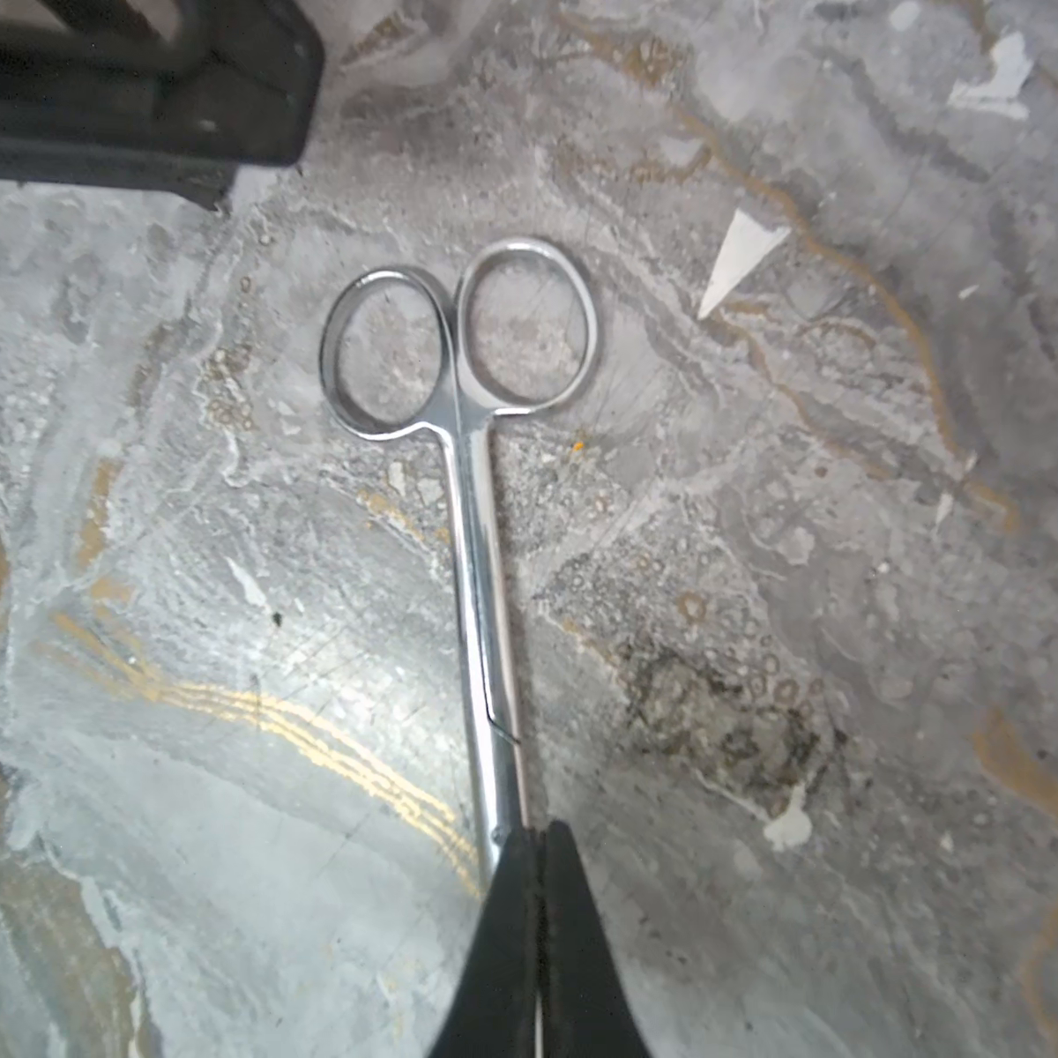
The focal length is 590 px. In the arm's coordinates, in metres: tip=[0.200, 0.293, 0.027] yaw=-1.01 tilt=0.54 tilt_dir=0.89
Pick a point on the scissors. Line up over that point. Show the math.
Scissors: at (463, 406)
Spot straight below the gripper: (545, 812)
Offset right in the picture ≈ -0.015 m
Offset up in the picture ≈ 0.072 m
Picture right, in the arm's axes = (cos(yaw), sin(yaw)) = (cos(-1.01), sin(-1.01)) = (0.532, -0.847)
Picture up, in the arm's axes = (-sin(yaw), cos(yaw)) = (0.847, 0.532)
Move = offset right * picture right + offset up * picture up = -0.015 * (0.532, -0.847) + 0.072 * (0.847, 0.532) = (0.053, 0.051) m
New position = tip + move = (0.200, 0.293) + (0.053, 0.051) = (0.253, 0.344) m
Distance to move = sqrt(0.053^2 + 0.051^2) = 0.074 m
Lined up before the move (within 0.02 m)? 0.074 >= 0.02, so no
